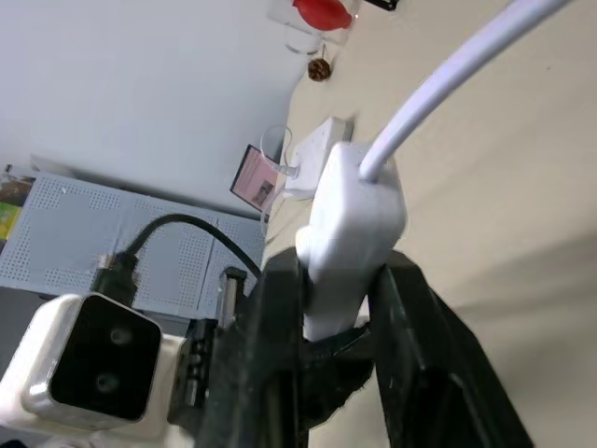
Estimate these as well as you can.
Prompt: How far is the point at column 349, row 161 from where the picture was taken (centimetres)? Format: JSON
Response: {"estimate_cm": 7.7}

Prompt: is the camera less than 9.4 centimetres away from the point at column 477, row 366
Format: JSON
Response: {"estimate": true}

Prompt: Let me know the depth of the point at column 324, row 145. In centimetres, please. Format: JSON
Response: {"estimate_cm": 47.1}

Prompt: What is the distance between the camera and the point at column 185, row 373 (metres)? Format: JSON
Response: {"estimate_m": 0.159}

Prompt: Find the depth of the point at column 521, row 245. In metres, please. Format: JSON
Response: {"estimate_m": 0.162}

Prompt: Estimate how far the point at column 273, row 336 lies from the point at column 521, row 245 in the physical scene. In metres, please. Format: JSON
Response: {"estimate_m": 0.144}

